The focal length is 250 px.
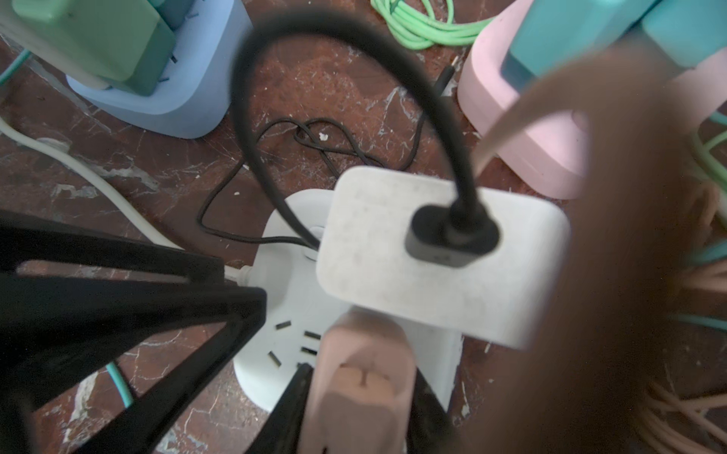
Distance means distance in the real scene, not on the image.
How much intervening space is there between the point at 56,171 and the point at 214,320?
8.11 inches

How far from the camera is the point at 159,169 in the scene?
0.569ft

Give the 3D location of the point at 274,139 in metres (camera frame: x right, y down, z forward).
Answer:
(-0.052, -0.055, 0.168)

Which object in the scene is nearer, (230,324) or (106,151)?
(230,324)

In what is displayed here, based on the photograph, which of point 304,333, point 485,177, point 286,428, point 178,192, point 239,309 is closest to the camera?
point 286,428

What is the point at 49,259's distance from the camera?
79 millimetres

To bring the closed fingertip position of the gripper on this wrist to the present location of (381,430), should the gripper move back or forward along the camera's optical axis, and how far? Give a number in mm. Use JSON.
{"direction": "back", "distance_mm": 32}

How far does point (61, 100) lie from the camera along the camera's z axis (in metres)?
0.194

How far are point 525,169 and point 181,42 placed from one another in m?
0.206

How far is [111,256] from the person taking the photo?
0.089 meters

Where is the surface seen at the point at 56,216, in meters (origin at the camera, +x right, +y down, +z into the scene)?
(-0.204, -0.008, 0.176)

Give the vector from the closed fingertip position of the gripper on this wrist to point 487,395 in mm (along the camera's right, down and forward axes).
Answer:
(68, 28, 34)

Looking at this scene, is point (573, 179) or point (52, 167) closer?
point (573, 179)

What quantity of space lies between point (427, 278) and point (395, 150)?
4.51 inches

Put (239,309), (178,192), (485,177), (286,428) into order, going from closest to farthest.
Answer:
(286,428) < (239,309) < (485,177) < (178,192)

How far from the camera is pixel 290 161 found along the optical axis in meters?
0.164

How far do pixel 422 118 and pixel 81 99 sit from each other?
0.250 metres

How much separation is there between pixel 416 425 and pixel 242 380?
0.081m

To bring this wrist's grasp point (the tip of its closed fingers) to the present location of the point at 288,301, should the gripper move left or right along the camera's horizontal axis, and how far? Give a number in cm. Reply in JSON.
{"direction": "left", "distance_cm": 2.9}

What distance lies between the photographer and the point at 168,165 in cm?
17.3

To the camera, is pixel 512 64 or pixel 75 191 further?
pixel 75 191

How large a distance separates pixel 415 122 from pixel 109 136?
214 mm

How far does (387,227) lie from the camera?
60 millimetres

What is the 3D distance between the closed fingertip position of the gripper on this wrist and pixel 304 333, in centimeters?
2.9

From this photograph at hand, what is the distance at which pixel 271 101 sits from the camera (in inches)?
6.83

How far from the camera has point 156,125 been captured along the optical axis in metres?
0.160

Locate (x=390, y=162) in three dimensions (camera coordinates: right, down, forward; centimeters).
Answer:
(2.2, -3.7, 15.6)
